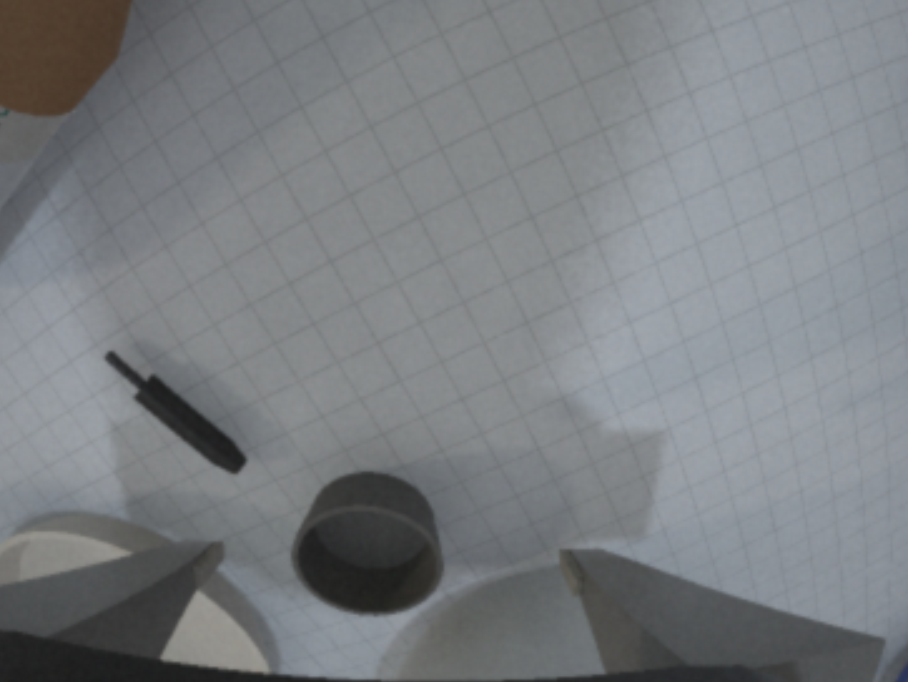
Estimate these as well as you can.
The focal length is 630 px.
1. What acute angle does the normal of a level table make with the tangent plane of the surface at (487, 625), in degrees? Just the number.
13
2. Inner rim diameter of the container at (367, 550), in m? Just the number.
0.04
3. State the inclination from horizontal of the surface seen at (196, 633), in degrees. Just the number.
0
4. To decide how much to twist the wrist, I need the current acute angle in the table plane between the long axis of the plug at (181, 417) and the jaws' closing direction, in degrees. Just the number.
44
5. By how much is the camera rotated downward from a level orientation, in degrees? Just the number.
67
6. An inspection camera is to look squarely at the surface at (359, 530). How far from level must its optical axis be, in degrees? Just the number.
90
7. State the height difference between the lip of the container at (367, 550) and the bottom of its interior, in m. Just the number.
0.02
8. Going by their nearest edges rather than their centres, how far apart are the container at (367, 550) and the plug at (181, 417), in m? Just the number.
0.02
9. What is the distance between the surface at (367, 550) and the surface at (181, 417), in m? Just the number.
0.07
